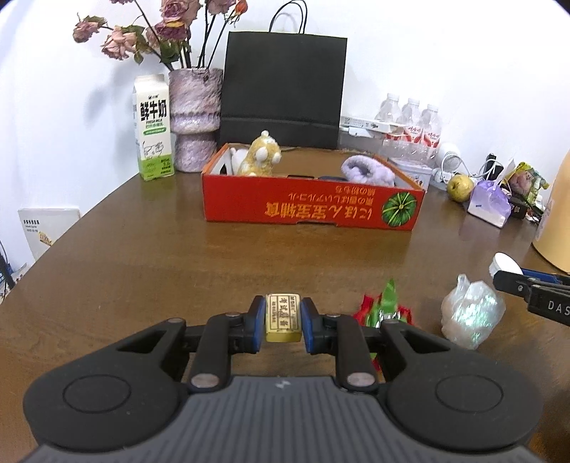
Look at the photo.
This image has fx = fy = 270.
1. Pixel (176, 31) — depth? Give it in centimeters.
35.0 cm.
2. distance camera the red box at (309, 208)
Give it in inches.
14.4 in.
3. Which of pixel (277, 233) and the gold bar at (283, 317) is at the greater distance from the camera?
Pixel (277, 233).
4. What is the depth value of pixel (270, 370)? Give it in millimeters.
181 mm.
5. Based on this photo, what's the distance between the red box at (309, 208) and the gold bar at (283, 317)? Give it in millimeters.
253 mm.
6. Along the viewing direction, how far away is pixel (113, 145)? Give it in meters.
0.630 m.
